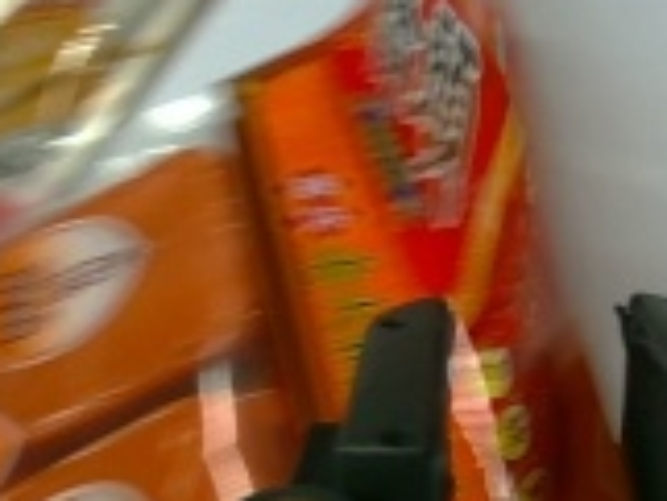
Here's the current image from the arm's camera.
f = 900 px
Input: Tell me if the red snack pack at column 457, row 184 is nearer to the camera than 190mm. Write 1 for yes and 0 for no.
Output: 1
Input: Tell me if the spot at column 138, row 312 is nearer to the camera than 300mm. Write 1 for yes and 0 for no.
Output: 1
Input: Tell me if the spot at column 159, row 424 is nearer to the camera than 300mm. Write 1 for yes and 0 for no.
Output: 1
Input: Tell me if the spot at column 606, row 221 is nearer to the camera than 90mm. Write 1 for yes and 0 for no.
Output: 0
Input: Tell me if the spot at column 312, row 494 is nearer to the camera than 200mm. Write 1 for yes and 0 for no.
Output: 1
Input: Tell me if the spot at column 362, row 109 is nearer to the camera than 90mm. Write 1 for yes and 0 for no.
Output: 0
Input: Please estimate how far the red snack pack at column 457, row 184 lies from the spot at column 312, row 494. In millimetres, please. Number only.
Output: 77
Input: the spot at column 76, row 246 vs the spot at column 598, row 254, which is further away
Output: spot at column 76, row 246
